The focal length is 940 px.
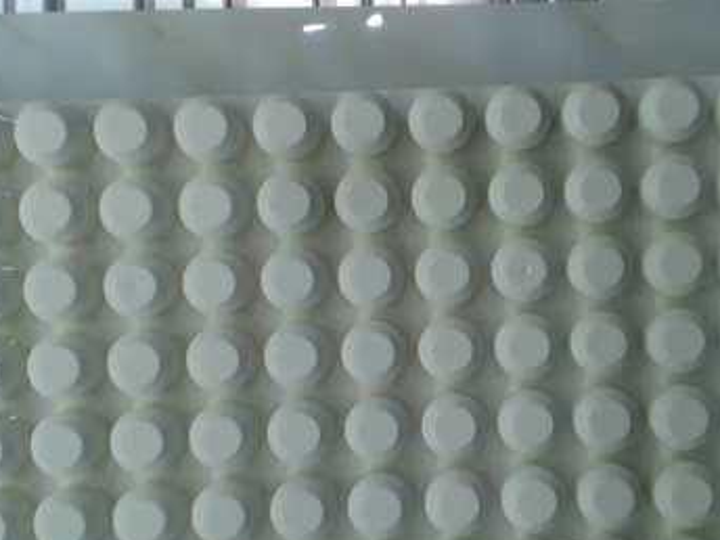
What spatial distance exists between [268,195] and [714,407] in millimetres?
204

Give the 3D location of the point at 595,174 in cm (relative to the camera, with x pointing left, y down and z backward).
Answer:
(-9.6, -3.9, -38.2)

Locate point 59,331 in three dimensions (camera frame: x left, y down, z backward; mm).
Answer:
(123, 26, -399)

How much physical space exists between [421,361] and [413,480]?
0.166 feet

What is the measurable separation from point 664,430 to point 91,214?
0.251 metres

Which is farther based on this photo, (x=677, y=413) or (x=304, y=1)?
(x=304, y=1)

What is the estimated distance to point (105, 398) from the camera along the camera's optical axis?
0.398 metres

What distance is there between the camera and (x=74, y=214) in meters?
0.393

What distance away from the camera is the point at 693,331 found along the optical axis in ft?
1.240

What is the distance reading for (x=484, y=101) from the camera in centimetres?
38.9

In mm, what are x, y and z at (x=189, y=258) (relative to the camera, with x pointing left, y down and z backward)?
(70, -5, -398)

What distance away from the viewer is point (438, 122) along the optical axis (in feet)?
1.263

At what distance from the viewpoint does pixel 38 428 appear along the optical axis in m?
0.392

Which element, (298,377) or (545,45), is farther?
(545,45)

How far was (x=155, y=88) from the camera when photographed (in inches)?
17.03

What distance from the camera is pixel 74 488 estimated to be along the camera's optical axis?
15.54 inches

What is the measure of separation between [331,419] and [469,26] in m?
0.186

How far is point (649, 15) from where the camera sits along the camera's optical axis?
424 millimetres

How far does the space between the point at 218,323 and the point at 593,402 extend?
0.520 feet

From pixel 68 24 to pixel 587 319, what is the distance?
0.262 m

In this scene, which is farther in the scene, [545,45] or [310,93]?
[545,45]
